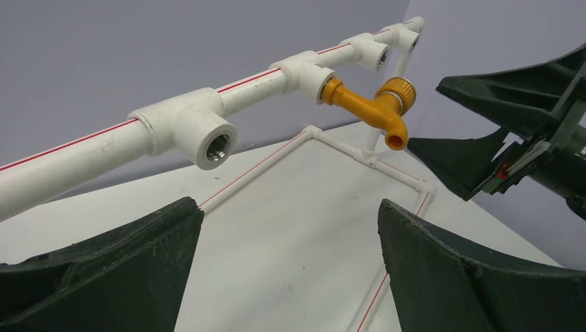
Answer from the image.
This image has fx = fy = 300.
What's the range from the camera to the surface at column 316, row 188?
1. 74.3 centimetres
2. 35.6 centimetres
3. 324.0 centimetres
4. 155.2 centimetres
1.
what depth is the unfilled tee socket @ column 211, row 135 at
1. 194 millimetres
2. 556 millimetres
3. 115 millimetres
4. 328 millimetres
1.
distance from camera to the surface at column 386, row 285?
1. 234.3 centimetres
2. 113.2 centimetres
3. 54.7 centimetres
3.
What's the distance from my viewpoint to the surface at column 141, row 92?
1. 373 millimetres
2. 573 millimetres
2.
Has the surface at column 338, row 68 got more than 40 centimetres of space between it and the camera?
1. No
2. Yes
2.
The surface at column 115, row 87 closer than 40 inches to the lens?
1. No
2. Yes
2.
